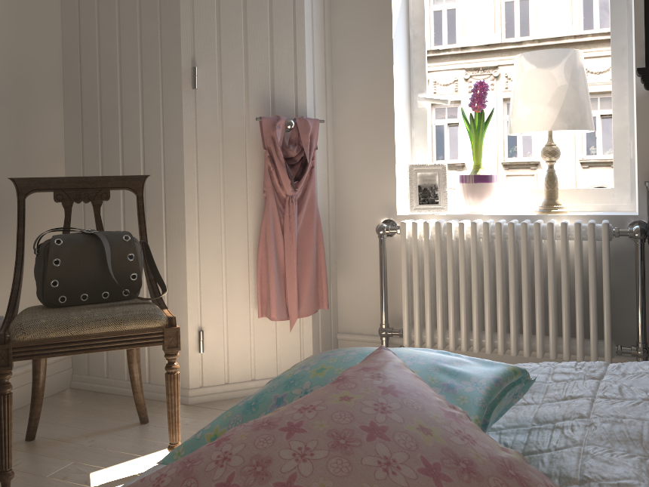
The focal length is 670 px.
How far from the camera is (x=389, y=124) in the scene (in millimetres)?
2889

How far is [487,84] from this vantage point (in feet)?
9.24

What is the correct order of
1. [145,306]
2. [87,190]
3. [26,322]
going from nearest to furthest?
[26,322] < [145,306] < [87,190]

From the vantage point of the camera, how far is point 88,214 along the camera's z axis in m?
2.77

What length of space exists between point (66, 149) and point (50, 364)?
2.93 ft

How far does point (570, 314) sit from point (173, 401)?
1539mm

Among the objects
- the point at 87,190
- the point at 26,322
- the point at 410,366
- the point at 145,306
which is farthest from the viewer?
the point at 87,190

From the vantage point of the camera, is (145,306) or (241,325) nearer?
(145,306)

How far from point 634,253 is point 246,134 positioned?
1567 millimetres

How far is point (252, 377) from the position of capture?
275cm

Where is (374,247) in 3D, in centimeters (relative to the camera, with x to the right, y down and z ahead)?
(22, 2, 297)

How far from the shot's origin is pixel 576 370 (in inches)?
43.9

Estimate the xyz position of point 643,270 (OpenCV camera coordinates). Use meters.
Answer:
(1.16, 0.10, 2.46)

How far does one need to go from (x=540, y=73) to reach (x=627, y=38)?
478 mm

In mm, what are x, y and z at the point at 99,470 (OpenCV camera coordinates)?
(-677, 680, 2067)

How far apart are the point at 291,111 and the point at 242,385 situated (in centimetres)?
112

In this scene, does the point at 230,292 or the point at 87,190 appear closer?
the point at 87,190

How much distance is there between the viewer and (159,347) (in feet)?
8.82

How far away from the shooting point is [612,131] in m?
2.78

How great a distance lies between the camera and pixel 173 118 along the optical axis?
256 centimetres

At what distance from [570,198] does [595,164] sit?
0.17 metres

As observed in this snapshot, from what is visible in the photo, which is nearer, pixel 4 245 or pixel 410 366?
pixel 410 366

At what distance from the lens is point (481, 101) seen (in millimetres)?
2802
